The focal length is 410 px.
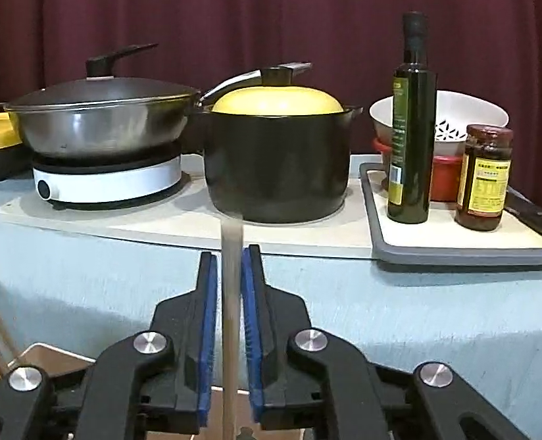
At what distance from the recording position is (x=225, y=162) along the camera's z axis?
0.554 m

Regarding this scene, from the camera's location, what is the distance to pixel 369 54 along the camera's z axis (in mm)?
796

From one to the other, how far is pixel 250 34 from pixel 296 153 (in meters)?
0.493

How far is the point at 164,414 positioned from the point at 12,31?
3.920 ft

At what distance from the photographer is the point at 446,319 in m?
0.393

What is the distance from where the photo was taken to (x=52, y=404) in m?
0.067

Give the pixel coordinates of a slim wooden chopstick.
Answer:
(229, 352)

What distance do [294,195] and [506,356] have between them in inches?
13.48

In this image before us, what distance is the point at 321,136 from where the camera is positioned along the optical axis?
520mm

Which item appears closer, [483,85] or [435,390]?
[435,390]

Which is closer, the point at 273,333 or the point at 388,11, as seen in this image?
the point at 273,333

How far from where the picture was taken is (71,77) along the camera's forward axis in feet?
2.929

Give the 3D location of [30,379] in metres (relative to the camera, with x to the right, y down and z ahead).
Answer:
(-0.046, 0.034, 0.065)

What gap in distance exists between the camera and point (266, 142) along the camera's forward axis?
0.514 m

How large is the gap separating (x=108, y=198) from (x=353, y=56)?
58.2 centimetres

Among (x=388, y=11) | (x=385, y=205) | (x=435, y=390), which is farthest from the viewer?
(x=388, y=11)

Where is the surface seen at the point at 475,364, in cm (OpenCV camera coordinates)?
(22.2, 16.2, 37.6)

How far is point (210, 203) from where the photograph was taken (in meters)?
0.619
